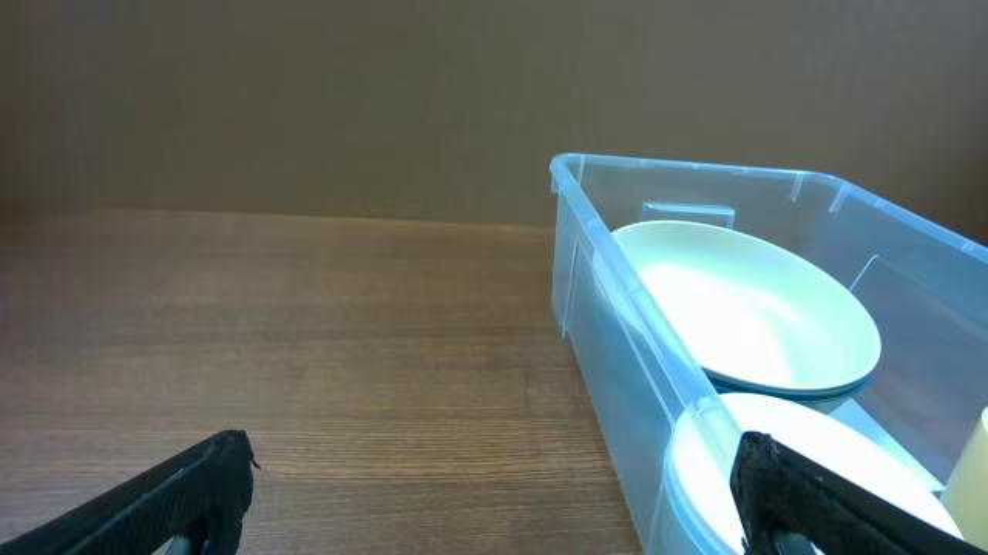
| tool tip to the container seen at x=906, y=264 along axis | 275 millimeters |
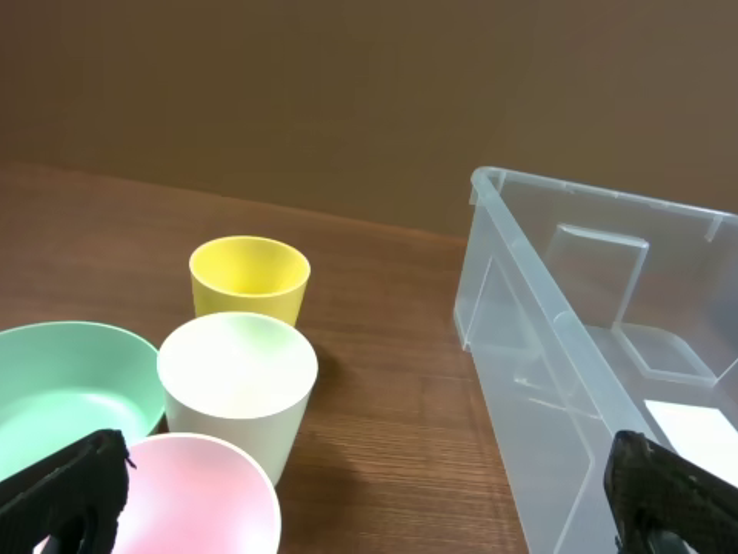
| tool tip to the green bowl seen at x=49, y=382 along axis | 168 millimeters |
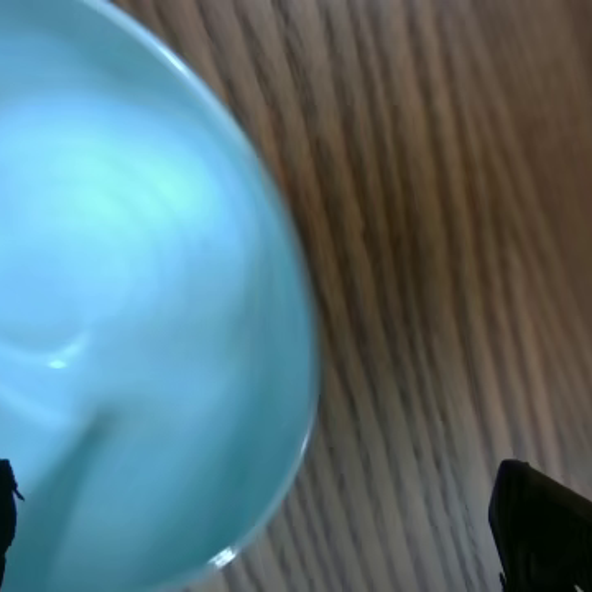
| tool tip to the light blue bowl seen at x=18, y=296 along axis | 54 millimeters |
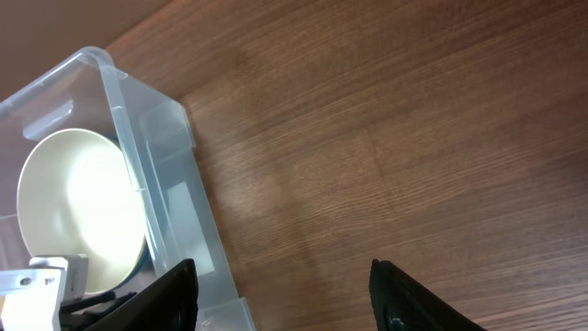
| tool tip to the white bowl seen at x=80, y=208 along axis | 268 millimeters |
